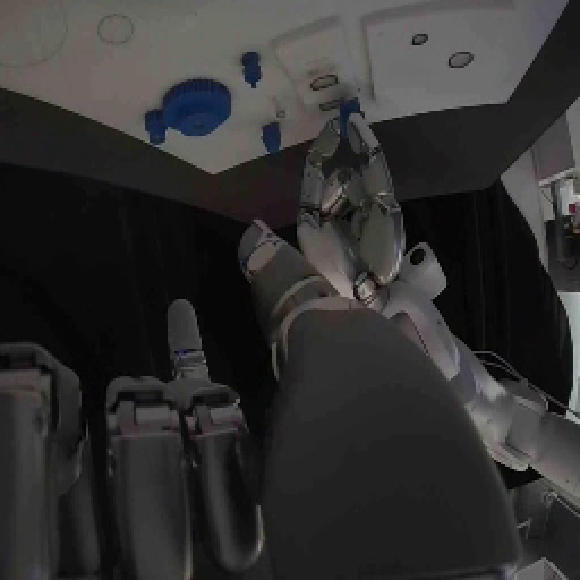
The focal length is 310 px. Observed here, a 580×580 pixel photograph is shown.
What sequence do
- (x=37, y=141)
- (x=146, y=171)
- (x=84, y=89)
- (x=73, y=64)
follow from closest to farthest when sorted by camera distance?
1. (x=73, y=64)
2. (x=84, y=89)
3. (x=37, y=141)
4. (x=146, y=171)

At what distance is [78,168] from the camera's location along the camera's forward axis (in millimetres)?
291

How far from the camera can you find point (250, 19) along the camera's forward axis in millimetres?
178

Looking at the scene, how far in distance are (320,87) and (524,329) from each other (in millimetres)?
1463

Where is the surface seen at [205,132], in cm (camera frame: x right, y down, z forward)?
(-7.7, -11.9, 26.6)

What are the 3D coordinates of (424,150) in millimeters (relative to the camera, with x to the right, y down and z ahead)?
(208, -177, 436)

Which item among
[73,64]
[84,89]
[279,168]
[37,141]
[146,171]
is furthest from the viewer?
[279,168]

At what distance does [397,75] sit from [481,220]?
1.29 meters

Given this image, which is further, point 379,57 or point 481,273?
point 481,273

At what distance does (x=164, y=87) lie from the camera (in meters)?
0.22

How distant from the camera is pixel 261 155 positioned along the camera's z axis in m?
0.40

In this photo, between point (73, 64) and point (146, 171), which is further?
point (146, 171)

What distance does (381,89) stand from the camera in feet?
0.88

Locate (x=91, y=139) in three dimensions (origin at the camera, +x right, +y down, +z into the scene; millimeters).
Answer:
(-192, -127, 253)

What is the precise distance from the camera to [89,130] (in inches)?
9.40

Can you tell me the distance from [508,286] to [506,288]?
0.02 meters

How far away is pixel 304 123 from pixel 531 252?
4.758 feet

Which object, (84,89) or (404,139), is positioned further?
(404,139)

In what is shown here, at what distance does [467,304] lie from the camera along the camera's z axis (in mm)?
1250

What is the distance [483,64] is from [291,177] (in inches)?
13.10

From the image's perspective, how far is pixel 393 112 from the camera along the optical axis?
12.47 inches

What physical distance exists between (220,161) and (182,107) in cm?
15.5

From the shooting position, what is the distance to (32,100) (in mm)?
171
